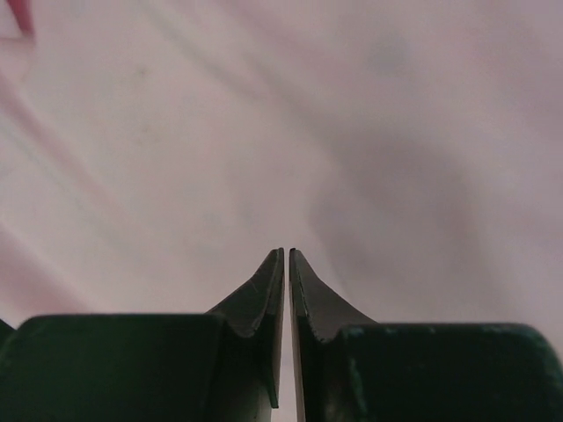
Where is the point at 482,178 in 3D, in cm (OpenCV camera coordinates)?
(8.8, -1.7, 15.5)

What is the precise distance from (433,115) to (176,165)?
0.132 meters

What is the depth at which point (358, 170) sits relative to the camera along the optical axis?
0.549ft

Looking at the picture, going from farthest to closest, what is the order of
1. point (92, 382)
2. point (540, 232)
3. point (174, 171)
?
point (174, 171) → point (540, 232) → point (92, 382)

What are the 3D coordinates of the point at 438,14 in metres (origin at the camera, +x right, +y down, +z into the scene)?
(0.060, -0.081, 0.137)

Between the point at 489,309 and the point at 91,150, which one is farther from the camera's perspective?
the point at 91,150

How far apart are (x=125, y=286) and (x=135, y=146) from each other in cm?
9.8

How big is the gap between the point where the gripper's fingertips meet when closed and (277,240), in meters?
0.042

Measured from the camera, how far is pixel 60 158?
20.7 cm

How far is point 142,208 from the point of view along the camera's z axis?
0.206 metres

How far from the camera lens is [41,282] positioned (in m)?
0.252

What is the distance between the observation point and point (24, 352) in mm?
32

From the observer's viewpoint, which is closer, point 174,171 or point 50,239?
point 174,171

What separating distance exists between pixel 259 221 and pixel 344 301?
0.108m

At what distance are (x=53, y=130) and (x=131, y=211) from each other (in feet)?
0.213

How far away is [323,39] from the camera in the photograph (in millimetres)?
151

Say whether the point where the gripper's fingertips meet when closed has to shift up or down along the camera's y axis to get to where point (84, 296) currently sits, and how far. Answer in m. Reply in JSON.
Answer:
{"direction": "down", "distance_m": 0.040}

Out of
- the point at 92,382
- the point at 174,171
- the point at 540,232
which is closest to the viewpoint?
the point at 92,382

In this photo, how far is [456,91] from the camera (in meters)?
0.145

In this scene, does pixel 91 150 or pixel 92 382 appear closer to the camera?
pixel 92 382

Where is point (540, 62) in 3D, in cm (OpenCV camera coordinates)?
(10.0, -6.1, 13.5)

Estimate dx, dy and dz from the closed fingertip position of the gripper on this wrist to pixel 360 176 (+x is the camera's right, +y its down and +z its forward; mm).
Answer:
(36, -37, 19)

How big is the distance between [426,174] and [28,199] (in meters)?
0.245

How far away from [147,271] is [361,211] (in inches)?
5.57

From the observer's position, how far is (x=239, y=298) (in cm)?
9.1

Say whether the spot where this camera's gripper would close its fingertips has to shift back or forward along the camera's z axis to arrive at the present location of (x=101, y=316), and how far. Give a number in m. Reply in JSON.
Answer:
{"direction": "back", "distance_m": 0.115}

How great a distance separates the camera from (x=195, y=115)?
0.177m
